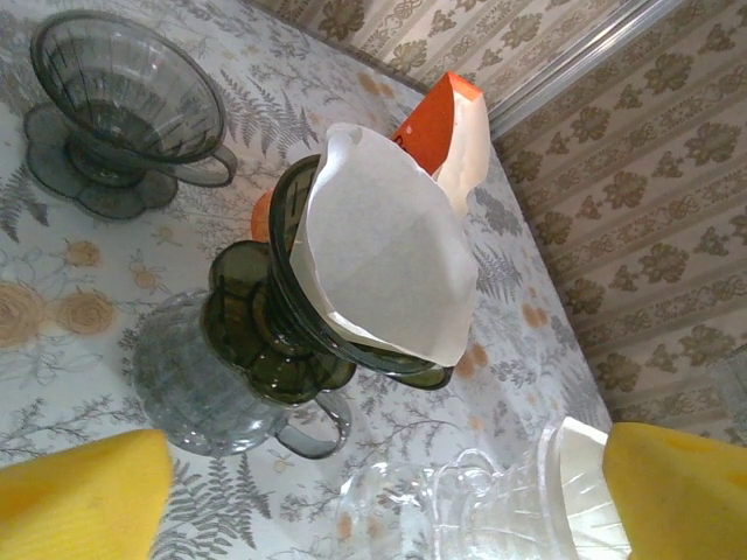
To drag the grey empty dripper at pixel (128, 117) away from the centre of the photo, which way should it be pulled, right or left?
Options: left | right
left
Which way should the wrist shift in the image, left or right, to go from hovering above the green dripper at pixel (269, 338) to hovering above the grey empty dripper at pixel (128, 117)?
Options: right | left
left
Rotate this image 180 degrees: would the green dripper at pixel (269, 338) then appear lower than the grey empty dripper at pixel (128, 117)?
Options: yes | no
no
Would an arrow drawn from the gripper pointing toward the green dripper at pixel (269, 338) aim to the right or left?
Options: right | left
left
